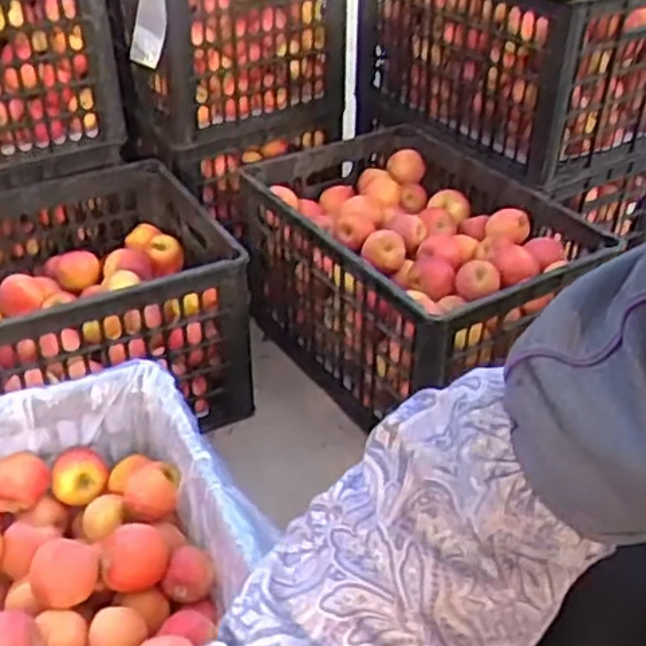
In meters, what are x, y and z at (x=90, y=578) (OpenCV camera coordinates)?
(-0.211, 0.232, 0.741)

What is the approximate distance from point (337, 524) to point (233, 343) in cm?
77.5

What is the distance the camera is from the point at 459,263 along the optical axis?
117.3 centimetres

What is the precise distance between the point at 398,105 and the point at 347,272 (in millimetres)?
514

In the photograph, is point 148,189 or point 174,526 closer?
point 174,526

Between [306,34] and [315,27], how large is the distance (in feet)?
0.068

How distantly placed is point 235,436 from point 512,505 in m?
0.838

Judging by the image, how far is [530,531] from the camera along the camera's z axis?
13.88 inches

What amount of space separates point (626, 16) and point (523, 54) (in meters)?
0.143

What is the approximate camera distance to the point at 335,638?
376 millimetres

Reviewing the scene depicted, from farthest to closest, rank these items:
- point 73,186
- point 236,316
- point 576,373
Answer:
point 73,186
point 236,316
point 576,373

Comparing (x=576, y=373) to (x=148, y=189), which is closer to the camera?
(x=576, y=373)

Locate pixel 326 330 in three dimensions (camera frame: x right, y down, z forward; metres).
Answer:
(0.005, 0.011, 1.239)

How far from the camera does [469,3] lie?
1232mm

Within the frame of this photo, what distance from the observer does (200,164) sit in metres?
1.389

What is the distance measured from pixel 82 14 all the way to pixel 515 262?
73.8 centimetres

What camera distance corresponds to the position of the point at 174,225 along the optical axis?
4.258 ft

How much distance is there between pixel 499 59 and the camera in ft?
3.980

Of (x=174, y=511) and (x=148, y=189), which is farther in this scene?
(x=148, y=189)

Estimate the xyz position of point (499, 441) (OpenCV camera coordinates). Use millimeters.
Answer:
(78, 53, 362)

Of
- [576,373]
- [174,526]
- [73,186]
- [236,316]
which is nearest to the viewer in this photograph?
[576,373]

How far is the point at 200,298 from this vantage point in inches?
43.63

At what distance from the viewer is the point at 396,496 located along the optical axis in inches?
15.08
